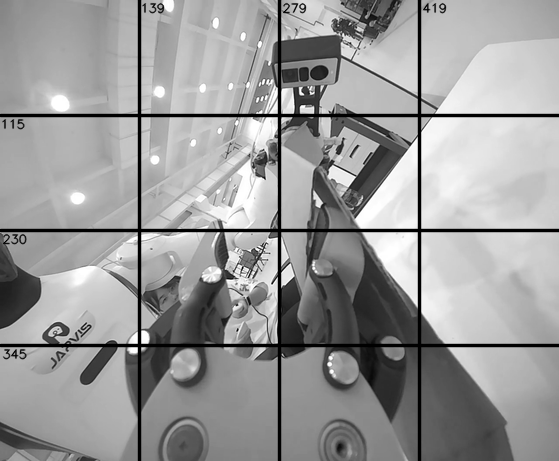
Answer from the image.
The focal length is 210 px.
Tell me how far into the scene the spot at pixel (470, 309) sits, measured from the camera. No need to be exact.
0.2 m
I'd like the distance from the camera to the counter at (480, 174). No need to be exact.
0.3 m
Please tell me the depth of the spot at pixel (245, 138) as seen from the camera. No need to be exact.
6.5 m
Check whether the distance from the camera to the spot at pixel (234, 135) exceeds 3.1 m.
yes
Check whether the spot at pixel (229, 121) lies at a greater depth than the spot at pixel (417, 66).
yes
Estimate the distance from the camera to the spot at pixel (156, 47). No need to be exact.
3.8 m
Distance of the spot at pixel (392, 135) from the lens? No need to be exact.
0.8 m
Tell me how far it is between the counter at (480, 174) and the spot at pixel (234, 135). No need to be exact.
6.9 m
